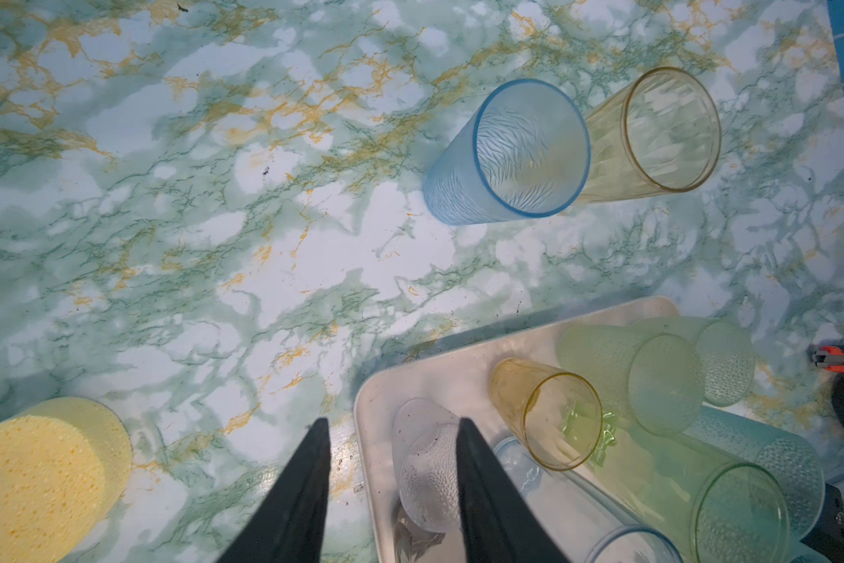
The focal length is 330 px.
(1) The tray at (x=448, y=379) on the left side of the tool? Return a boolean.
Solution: false
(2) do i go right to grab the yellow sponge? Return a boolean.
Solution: false
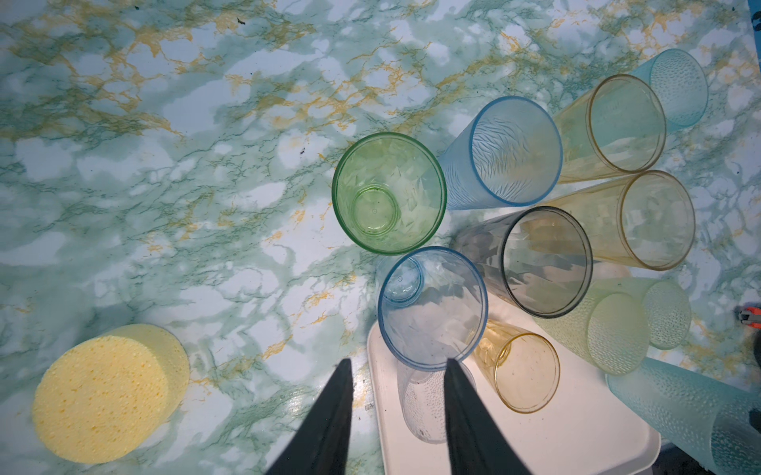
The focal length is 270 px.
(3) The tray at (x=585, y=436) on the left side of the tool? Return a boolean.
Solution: false
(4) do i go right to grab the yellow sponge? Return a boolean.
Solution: false
